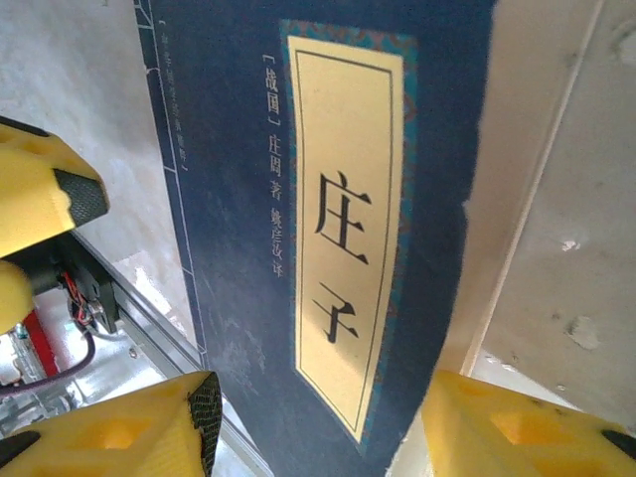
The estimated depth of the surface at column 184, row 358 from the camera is 26.1 cm.
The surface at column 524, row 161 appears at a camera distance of 7.8 cm.
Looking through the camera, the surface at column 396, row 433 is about 12.9 cm away.
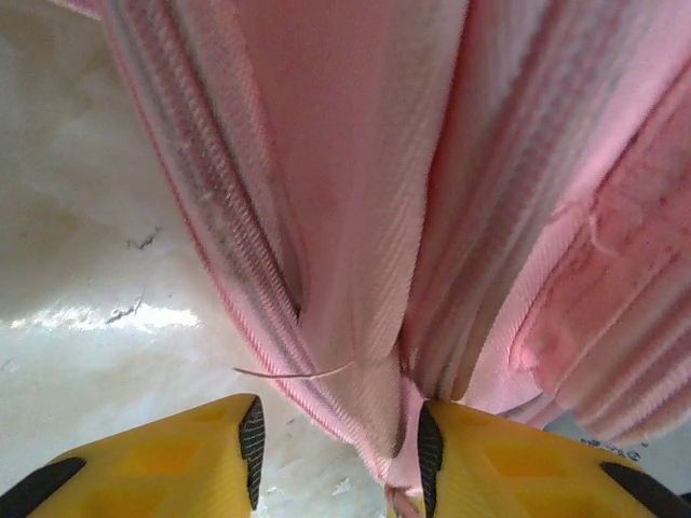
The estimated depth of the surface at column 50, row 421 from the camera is 11.2 cm.
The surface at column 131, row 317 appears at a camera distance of 11.5 cm.
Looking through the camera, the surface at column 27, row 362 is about 10.2 cm away.
